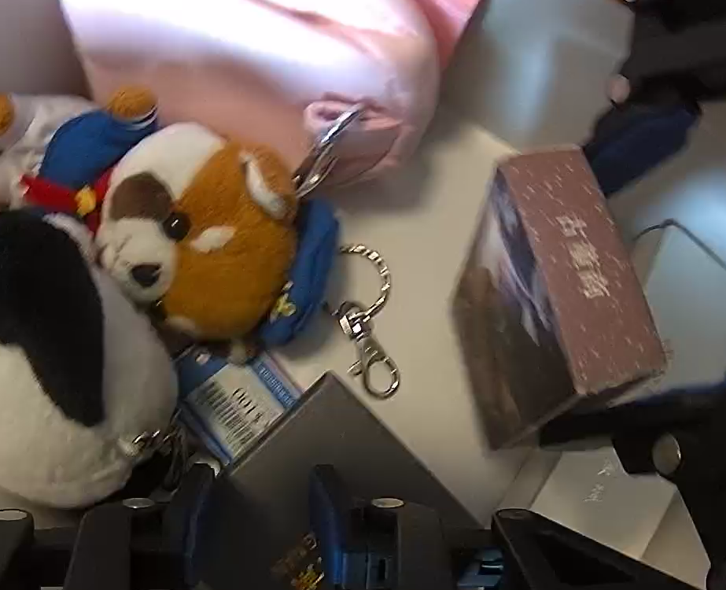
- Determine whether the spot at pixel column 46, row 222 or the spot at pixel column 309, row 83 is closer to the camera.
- the spot at pixel column 46, row 222
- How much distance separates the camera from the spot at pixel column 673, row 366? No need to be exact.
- ~19 cm
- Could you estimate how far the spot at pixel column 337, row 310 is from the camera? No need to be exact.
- ~21 cm
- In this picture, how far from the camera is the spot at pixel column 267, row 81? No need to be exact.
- ~17 cm
